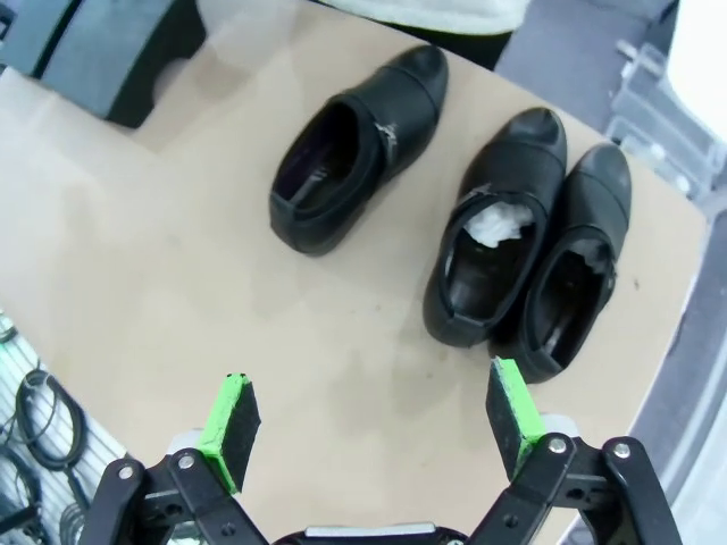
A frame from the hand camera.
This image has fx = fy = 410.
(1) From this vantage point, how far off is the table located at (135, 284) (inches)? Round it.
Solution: 16 inches
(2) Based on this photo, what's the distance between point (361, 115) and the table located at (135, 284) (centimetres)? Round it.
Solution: 31 centimetres
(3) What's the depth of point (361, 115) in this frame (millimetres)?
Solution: 323 millimetres
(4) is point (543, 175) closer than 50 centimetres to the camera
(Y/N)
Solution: Y
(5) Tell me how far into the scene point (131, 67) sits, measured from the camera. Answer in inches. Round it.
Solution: 15 inches
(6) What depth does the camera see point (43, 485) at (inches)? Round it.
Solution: 21 inches
